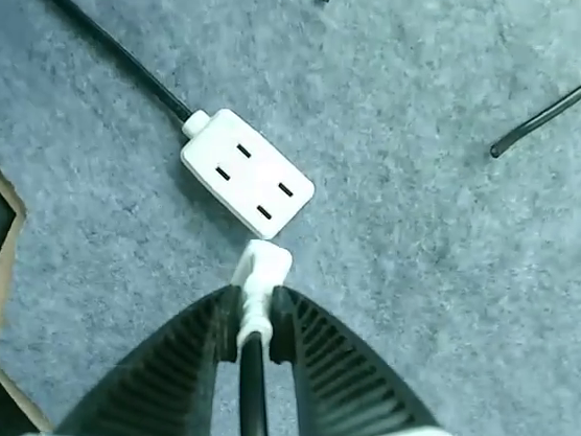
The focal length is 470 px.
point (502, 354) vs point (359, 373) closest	point (359, 373)
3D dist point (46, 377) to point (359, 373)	6.4 inches
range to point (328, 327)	4.4 inches
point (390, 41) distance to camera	7.7 inches
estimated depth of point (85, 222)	7.7 inches
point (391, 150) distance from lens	7.9 inches
